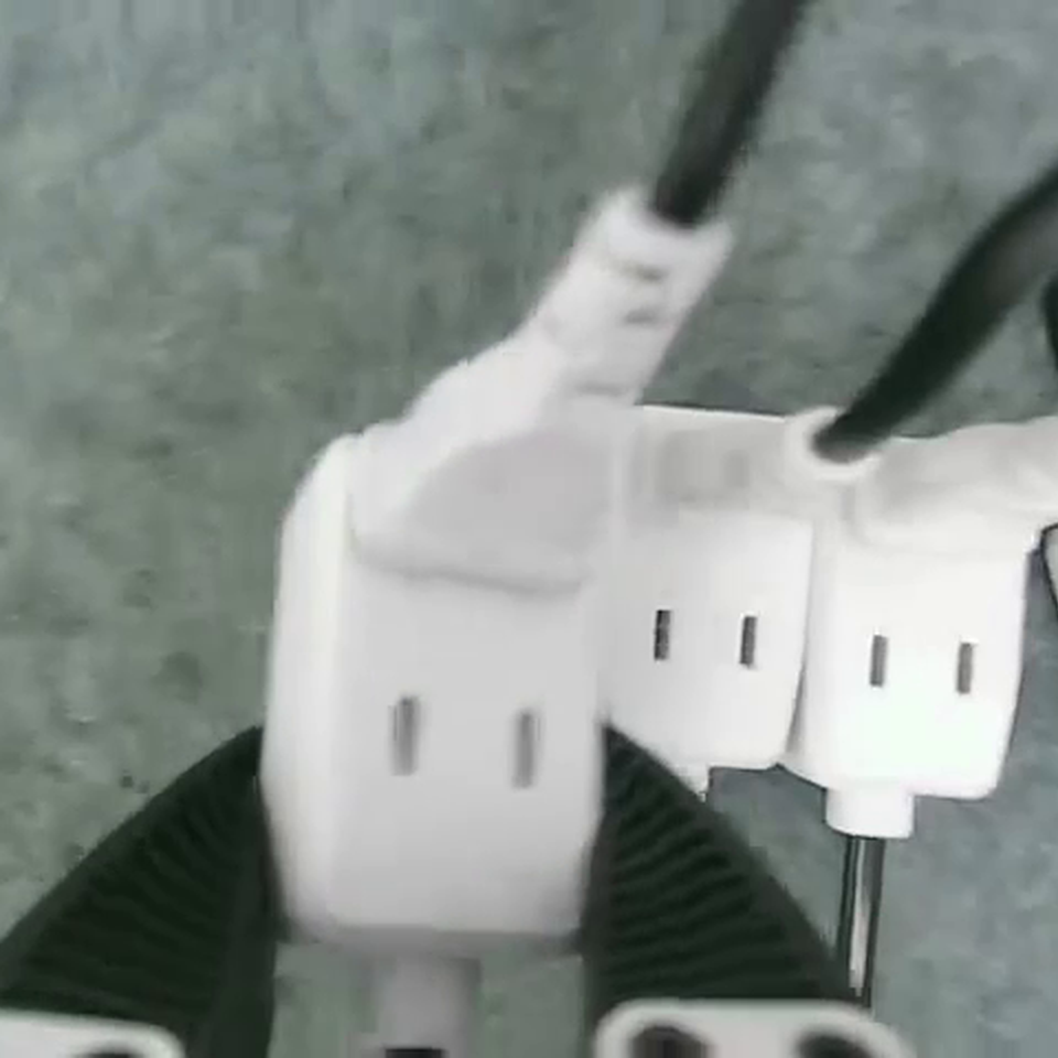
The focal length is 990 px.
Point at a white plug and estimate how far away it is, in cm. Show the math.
Pixel: (909, 695)
Endpoints: (817, 547), (1021, 635)
Apparent size = sqrt((1021 - 817)^2 + (635 - 547)^2) = 222 px
Actual size: about 2.9 cm
Depth = focal length * actual size / apparent size = 990 * 2.9 / 222 = 12.9 cm
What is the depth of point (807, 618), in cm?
13.5
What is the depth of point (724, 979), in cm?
8.0
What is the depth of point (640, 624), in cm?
13.2
